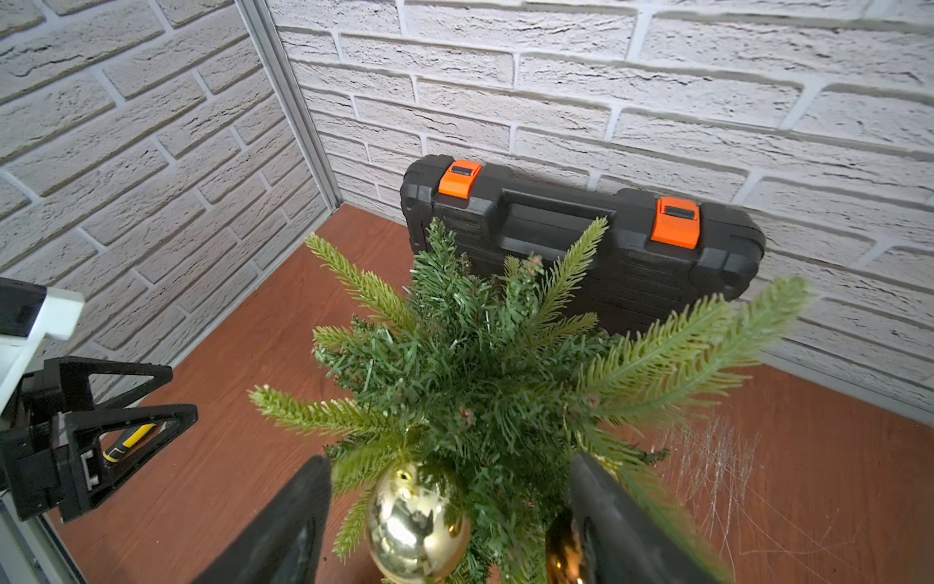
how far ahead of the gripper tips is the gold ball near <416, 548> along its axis 0.03 metres
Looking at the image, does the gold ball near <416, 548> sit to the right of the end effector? nope
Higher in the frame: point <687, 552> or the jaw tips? the jaw tips
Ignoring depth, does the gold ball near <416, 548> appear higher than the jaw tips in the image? nope
